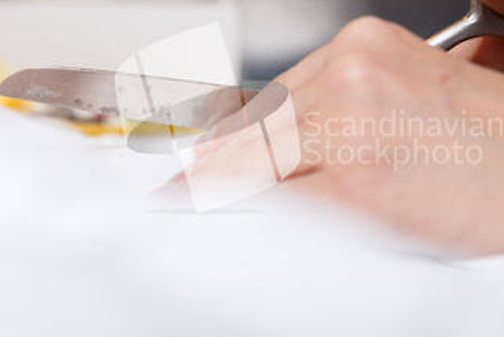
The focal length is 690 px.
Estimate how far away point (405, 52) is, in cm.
18.4
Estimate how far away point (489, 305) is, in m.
0.145
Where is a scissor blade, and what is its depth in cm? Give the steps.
Location: (127, 95)
Opposite edges: (3, 83), (252, 98)
Apparent span = sqrt((252 - 3)^2 + (98 - 83)^2) = 249 px
Real span ≈ 7.5 cm
Depth = focal length * real span / apparent span = 690 * 7.5 / 249 = 20.8 cm
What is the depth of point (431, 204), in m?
0.162
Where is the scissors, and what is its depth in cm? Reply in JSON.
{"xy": [231, 101], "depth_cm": 21.1}
